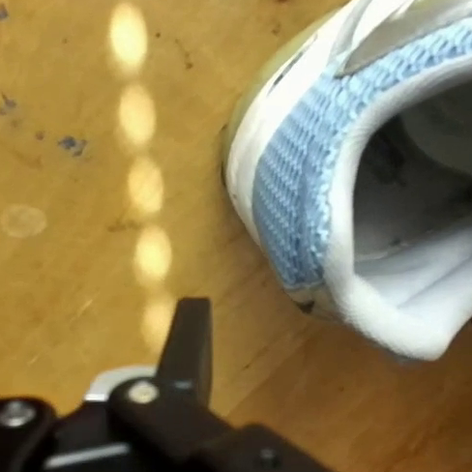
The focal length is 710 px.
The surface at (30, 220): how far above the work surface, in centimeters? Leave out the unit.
0.0
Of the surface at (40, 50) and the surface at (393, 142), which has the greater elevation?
surface at (393, 142)
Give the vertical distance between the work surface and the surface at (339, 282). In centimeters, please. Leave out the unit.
10.1
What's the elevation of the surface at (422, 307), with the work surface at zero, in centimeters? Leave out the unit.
9.4
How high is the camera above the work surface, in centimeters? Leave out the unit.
26.4
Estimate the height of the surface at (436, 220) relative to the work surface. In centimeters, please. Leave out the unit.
4.5
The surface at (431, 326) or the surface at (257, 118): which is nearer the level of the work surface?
surface at (257, 118)
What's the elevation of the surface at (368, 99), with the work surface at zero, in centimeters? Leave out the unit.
7.9
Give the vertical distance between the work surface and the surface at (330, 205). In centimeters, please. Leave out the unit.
9.5
